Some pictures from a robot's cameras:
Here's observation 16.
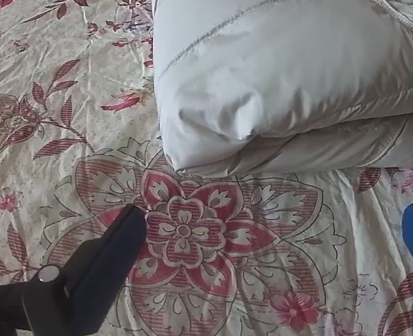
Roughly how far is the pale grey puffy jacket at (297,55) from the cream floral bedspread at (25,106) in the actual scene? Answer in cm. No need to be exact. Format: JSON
{"estimate_cm": 26}
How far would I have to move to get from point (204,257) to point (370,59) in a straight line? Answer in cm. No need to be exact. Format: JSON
{"estimate_cm": 16}
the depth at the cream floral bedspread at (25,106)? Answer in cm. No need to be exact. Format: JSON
{"estimate_cm": 27}
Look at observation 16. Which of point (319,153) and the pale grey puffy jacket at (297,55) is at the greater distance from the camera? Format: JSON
{"estimate": "point (319,153)"}
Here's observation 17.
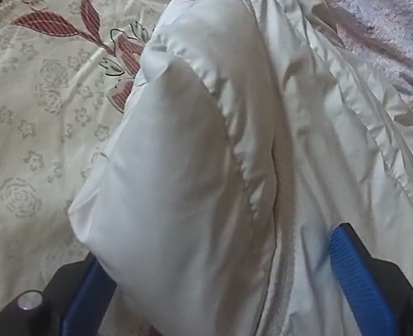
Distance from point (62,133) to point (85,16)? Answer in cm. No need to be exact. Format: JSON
{"estimate_cm": 7}
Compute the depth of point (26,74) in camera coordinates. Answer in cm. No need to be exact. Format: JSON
{"estimate_cm": 12}
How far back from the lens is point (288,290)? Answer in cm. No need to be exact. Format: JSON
{"estimate_cm": 11}
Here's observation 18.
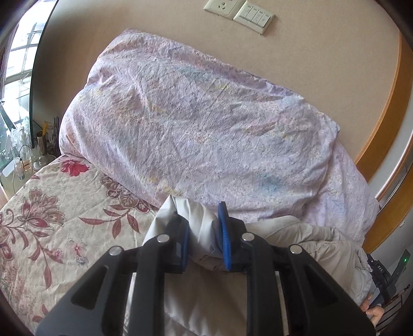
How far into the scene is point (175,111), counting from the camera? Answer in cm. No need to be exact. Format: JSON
{"estimate_cm": 27}
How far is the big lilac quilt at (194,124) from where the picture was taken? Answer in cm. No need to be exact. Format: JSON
{"estimate_cm": 28}
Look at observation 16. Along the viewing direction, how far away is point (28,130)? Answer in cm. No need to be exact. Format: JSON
{"estimate_cm": 25}
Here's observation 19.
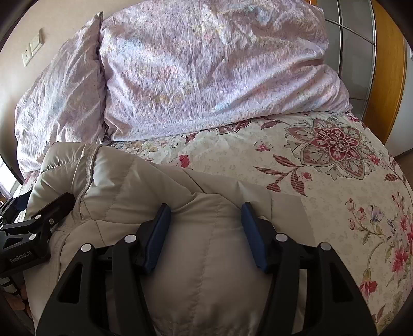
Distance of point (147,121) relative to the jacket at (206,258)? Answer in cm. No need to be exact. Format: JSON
{"estimate_cm": 26}
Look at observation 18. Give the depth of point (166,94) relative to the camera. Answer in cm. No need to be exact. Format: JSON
{"estimate_cm": 26}
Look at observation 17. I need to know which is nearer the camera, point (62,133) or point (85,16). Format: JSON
{"estimate": "point (62,133)"}
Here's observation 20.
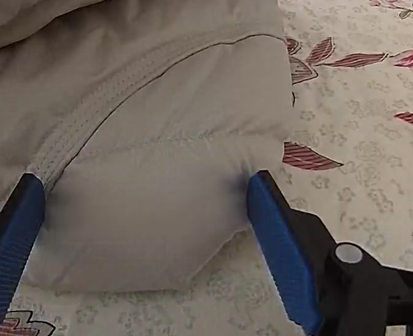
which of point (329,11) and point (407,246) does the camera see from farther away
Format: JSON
{"estimate": "point (329,11)"}
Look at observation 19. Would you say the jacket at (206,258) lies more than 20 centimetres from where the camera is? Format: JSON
{"estimate": false}
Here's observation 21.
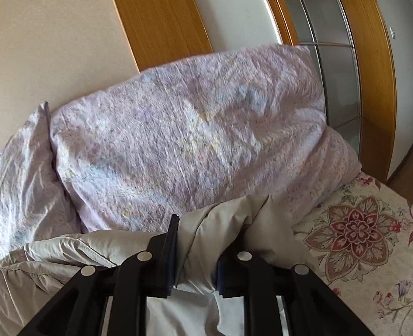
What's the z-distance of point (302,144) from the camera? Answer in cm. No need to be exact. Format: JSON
{"estimate_cm": 30}
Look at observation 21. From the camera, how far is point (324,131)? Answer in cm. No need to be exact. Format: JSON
{"estimate_cm": 34}
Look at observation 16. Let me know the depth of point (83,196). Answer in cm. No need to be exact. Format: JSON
{"estimate_cm": 22}
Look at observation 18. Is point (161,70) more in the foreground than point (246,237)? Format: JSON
{"estimate": false}
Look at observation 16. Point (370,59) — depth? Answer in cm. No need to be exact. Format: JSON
{"estimate_cm": 16}
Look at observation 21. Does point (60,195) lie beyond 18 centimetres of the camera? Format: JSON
{"estimate": true}
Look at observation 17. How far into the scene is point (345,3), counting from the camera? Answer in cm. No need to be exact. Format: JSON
{"estimate_cm": 36}
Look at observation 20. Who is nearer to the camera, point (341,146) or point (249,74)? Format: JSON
{"estimate": "point (249,74)"}
